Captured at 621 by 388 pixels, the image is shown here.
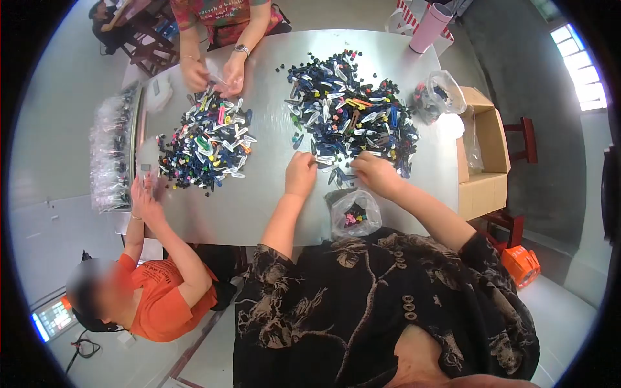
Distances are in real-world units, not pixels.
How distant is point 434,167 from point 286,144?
0.44 metres

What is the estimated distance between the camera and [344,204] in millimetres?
410

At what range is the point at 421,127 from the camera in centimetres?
51.6

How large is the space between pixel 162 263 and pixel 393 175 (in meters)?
0.86

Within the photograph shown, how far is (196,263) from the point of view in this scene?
1.621 feet

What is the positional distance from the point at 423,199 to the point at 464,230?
0.11m

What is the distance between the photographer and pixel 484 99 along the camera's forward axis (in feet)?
1.91

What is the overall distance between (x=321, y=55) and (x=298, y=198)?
1.493ft

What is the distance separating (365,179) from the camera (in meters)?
0.44

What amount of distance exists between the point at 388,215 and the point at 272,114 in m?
0.48

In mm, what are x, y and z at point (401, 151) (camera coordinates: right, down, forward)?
(239, -123, 507)

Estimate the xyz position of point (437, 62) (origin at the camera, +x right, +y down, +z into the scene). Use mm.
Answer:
(443, -488, 497)

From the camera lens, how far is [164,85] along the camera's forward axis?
0.53 m

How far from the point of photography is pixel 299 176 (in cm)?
45.6

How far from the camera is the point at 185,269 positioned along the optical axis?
18.72 inches

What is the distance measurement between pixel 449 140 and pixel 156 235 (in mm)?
965

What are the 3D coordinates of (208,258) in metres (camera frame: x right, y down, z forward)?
(-0.618, 0.360, 0.989)

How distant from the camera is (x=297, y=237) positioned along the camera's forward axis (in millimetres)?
615
